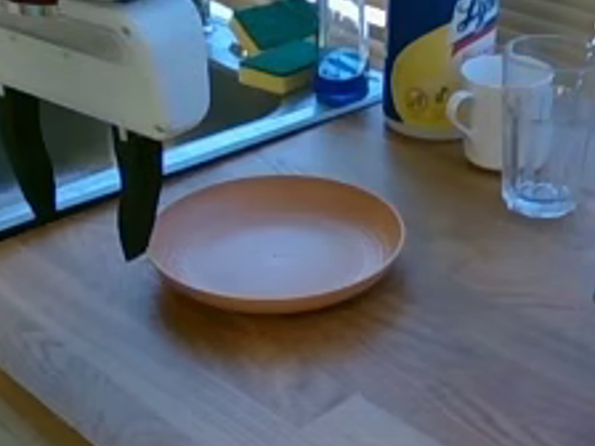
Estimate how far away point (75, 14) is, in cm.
55.5
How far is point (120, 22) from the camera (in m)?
0.532
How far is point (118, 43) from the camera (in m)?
0.556
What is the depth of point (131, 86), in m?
0.560
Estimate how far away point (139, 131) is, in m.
0.588
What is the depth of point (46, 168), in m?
0.678
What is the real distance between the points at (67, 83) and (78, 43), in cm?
2.7
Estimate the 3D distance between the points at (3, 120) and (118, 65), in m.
0.137
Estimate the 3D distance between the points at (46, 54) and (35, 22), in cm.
1.8
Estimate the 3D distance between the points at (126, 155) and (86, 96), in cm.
3.9
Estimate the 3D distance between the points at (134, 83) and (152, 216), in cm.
10.5
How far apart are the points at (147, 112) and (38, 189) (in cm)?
15.4
